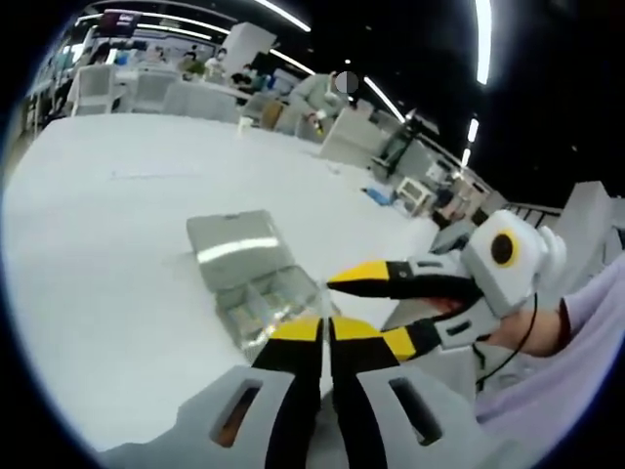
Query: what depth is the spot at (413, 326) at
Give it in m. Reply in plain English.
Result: Close to 0.12 meters.
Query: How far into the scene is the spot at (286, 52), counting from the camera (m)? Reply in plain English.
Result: Its depth is about 3.92 meters.
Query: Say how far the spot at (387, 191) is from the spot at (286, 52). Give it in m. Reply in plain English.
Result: Just about 5.13 meters.
